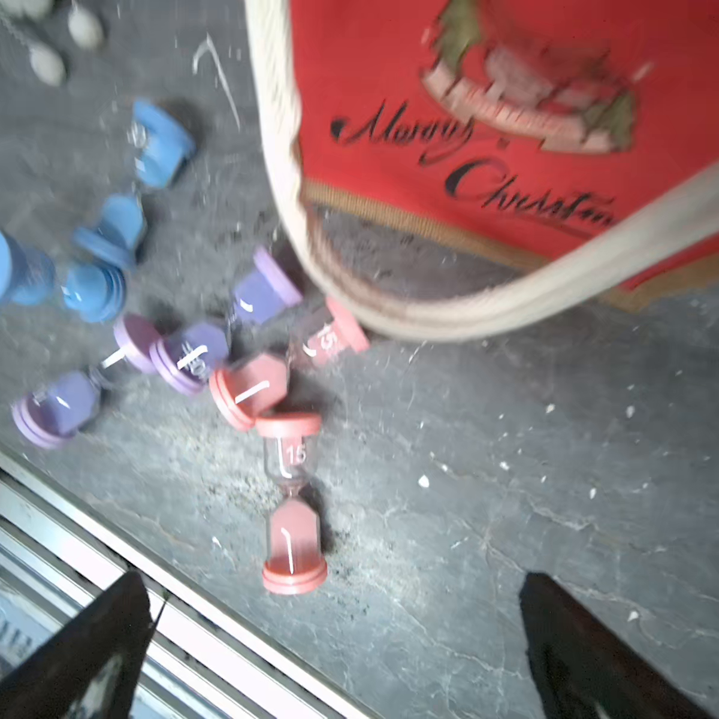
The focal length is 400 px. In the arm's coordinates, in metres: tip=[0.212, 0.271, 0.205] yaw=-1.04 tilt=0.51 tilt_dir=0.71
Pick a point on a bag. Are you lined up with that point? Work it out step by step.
Bag: at (586, 136)
Where the gripper would land: (374, 449)
Offset right in the image ≈ 0.090 m
Offset up in the image ≈ 0.138 m
Image right, in the arm's axes = (cos(yaw), sin(yaw)) = (cos(-1.04), sin(-1.04)) = (0.506, -0.862)
Image up, in the arm's axes = (-sin(yaw), cos(yaw)) = (0.862, 0.506)
Move = offset right × image right + offset up × image up = 0.090 × (0.506, -0.862) + 0.138 × (0.862, 0.506) = (0.164, -0.008) m
New position = tip + move = (0.212, 0.271) + (0.164, -0.008) = (0.376, 0.263) m
Distance to move = √(0.164² + (-0.008)²) = 0.164 m
Lined up (within 0.02 m)? 0.164 ≥ 0.02, so no
